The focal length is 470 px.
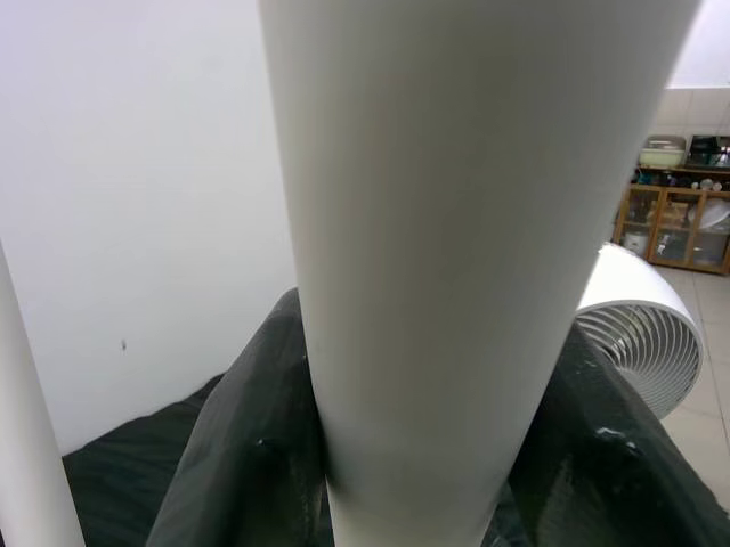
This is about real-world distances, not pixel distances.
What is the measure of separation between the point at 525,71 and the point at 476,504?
0.061 metres

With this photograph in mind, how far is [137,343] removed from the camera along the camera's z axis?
518 millimetres

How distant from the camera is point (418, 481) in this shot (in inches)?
2.51

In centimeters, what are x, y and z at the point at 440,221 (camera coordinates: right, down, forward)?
(0.9, -0.6, 5.3)

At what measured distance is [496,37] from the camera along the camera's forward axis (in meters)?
0.043

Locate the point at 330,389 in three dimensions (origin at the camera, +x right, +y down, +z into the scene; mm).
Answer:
(-5, 15, 60)

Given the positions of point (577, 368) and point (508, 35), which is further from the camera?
point (577, 368)

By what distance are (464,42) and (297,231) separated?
1.23 inches

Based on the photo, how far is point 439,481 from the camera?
0.064 metres

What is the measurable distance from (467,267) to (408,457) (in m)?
0.026

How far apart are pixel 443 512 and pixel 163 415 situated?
57.5 centimetres

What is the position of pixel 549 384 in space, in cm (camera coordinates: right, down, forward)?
(2.5, 1.5, 6.3)

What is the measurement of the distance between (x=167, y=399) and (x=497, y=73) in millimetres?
605

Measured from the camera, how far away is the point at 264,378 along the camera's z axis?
61mm

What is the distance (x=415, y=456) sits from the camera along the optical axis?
2.37 inches

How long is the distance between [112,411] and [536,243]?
56.7 centimetres

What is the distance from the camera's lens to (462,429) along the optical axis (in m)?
0.057

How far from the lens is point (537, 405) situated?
0.204ft

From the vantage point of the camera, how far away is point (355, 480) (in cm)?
6.8
